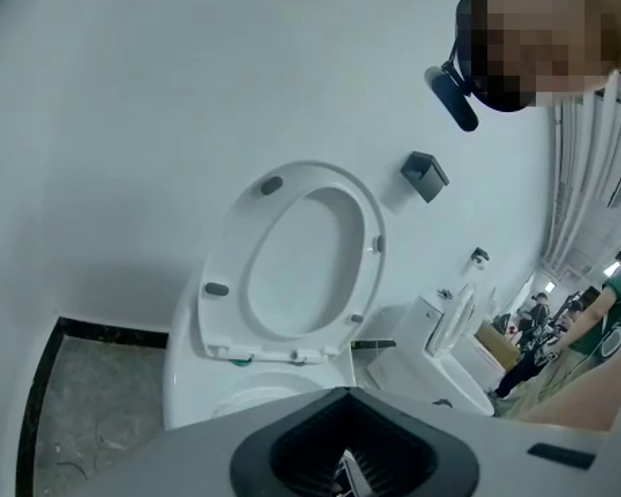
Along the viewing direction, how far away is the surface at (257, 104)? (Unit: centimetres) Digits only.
51.0
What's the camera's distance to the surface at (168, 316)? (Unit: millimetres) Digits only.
668
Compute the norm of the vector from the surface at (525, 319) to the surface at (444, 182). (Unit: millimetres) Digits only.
3065
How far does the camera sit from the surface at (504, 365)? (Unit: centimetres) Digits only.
127.3
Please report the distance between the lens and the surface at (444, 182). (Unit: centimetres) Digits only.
71.7
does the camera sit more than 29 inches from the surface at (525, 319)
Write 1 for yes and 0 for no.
1
